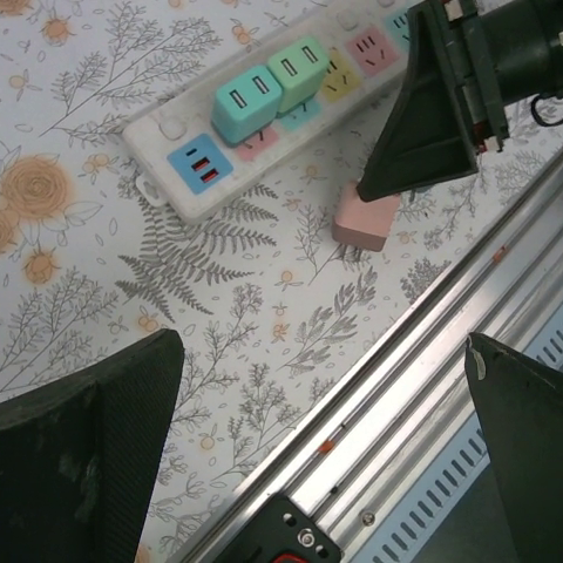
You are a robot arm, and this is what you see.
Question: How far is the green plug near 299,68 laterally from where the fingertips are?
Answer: left by 1.6 cm

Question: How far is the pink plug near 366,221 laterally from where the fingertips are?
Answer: right by 3.3 cm

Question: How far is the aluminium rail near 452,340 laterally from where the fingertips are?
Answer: right by 11.2 cm

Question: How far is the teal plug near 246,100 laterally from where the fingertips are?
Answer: left by 4.8 cm

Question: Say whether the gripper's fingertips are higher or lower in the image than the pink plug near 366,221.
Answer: lower

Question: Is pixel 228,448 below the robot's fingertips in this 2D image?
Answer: yes

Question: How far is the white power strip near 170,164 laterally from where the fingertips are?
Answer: left by 10.5 cm

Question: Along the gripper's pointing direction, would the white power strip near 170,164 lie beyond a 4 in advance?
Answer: yes

